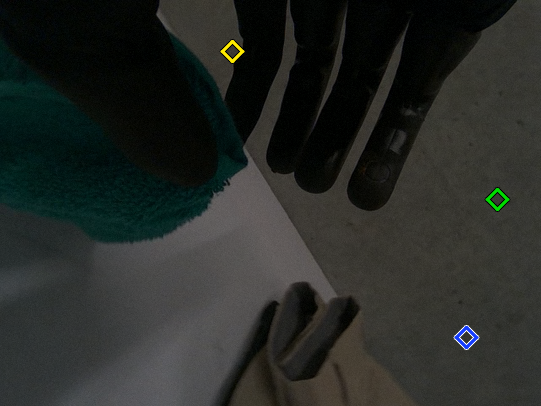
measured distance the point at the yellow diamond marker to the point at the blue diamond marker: 0.752 meters.
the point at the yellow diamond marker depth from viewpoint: 0.718 meters.
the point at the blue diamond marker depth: 0.639 meters.
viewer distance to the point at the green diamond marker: 0.580 meters.
